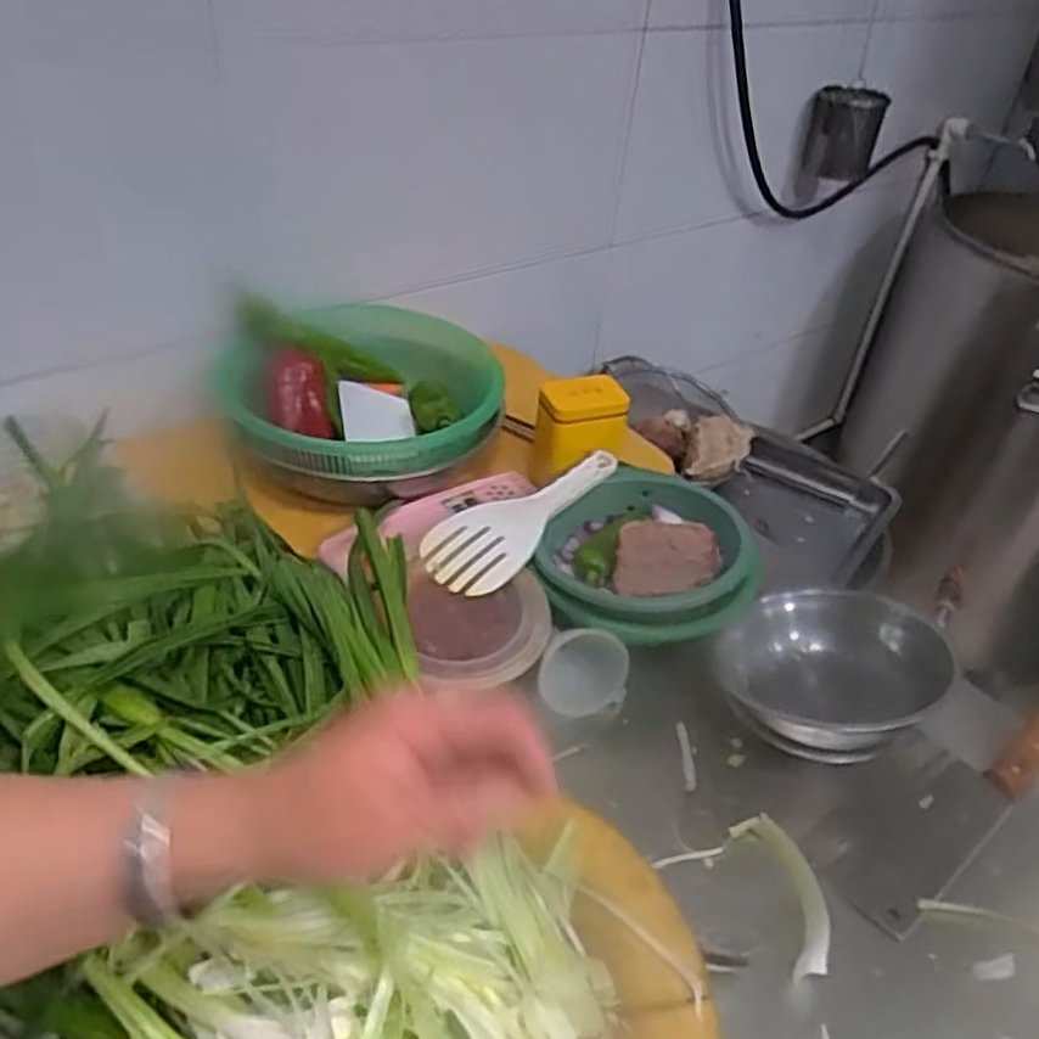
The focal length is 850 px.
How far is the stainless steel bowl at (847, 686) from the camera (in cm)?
76.1
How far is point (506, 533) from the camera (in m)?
0.831
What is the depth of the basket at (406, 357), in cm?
95.8
